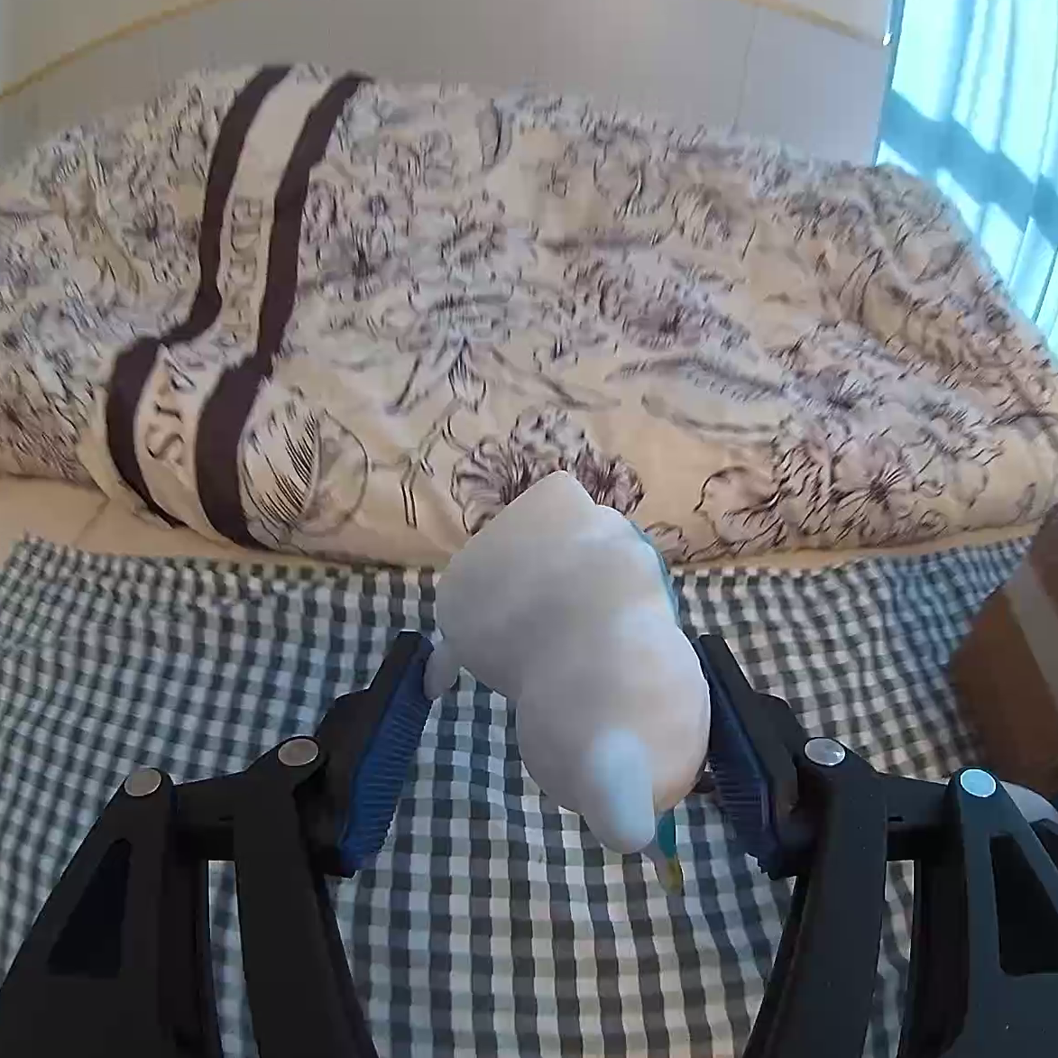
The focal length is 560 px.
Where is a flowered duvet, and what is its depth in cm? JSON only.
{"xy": [307, 310], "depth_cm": 46.2}
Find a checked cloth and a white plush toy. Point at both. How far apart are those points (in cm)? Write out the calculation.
Checked cloth: pixel (492, 929), depth: about 20.0 cm
White plush toy: pixel (552, 603), depth: about 9.2 cm
Difference in the image plane: about 18.1 cm
Depth difference = 20.0 - 9.2 = 10.8 cm
Straight-line distance = sqrt(difference in the image plane^2 + depth difference^2) = sqrt(18.1^2 + 10.8^2) = 21.1 cm
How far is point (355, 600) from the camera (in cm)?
33.3
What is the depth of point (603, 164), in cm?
52.8
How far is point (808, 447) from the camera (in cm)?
36.8
